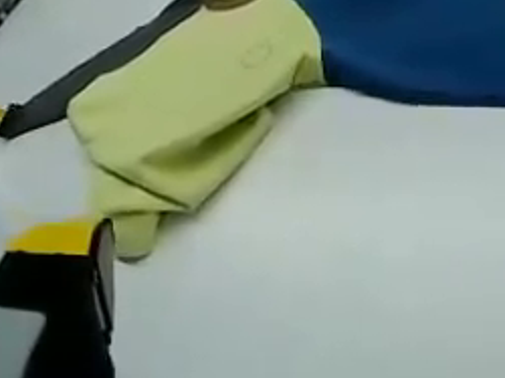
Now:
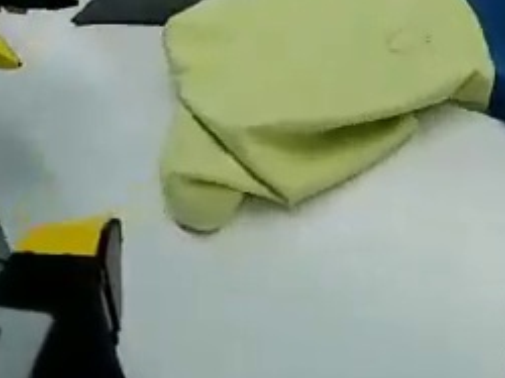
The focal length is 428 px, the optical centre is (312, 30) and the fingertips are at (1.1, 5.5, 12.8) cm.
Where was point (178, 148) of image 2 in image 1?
[99, 197]
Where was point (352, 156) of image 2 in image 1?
[229, 155]
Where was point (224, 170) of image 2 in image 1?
[137, 199]
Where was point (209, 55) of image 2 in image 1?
[107, 121]
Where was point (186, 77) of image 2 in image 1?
[94, 144]
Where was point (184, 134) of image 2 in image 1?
[101, 185]
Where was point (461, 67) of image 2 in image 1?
[293, 56]
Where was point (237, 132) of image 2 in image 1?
[134, 166]
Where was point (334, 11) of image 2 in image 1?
[197, 52]
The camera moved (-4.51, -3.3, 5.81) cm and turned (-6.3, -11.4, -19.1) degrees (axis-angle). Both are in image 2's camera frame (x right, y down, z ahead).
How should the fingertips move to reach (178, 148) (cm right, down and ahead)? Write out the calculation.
Same point in image 1: (99, 197)
Lens distortion: too large to triangulate
Estimated depth: about 26.4 cm
Right of the camera: about -8.8 cm
Down from the camera: about 7.7 cm
From the fingertips = (right, down, depth) - fingertips = (-8.8, 7.7, 26.4) - (1.1, 5.5, 12.8) = (-9.9, 2.2, 13.6) cm
Between the fingers? no
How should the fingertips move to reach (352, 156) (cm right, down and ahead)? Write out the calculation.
Same point in image 1: (229, 155)
Lens distortion: small
Without the rotation = (229, 155) rotated by (6.3, 11.4, 19.1) degrees = (288, 85)
Disparity in y = 85 - 156 = -71 px
Pixels from centre = 85 - 30 = 55 px
Depth = (focal length * move down - pixels from centre * move ahead) / disparity = (428 * (-3.3) - 55 * 5.81) / (-71) = (-1412.4 - 319.55) / (-71) = -1731.95 / (-71) = 24.4 cm
Right of the camera: about 2.3 cm
Down from the camera: about 7.4 cm
From the fingertips = (right, down, depth) - fingertips = (2.3, 7.4, 24.4) - (1.1, 5.5, 12.8) = (1.2, 1.9, 11.6) cm
Between the fingers? no
